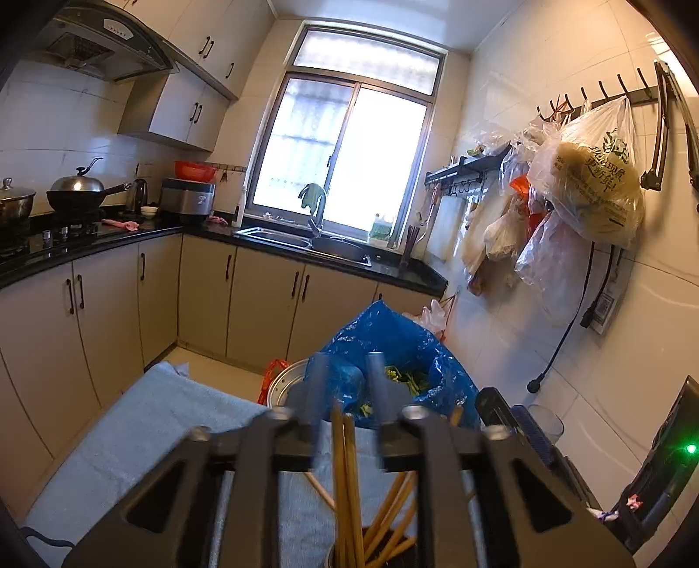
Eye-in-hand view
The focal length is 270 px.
> Given the spot at 444,309 and the spot at 484,242, return the one closer to the camera.
A: the spot at 444,309
B: the spot at 484,242
B: the spot at 484,242
> The spot at 351,282 vs the spot at 241,128, which is nearer the lens?
A: the spot at 241,128
B: the spot at 351,282
B: the spot at 351,282
> Depth of the spot at 248,140 from the viewer?
A: 0.83 meters
B: 0.23 meters
C: 0.43 meters
D: 1.59 meters
D: 1.59 meters
> Distance from camera: which is greater, the spot at 228,448 or the spot at 163,163?
A: the spot at 228,448
B: the spot at 163,163
B: the spot at 163,163
> Measure how far the spot at 163,163 and the spot at 351,282 are from each other.
A: 1.55 meters
B: 0.90 meters
A: 1.55 meters
